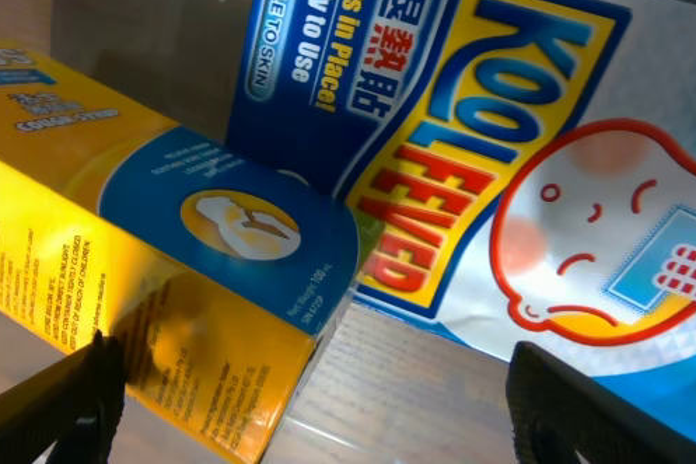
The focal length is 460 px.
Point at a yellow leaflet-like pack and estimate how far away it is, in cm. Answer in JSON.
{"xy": [109, 226], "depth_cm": 8.9}
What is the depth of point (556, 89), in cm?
10.8
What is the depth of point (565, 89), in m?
0.107
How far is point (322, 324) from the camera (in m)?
0.087
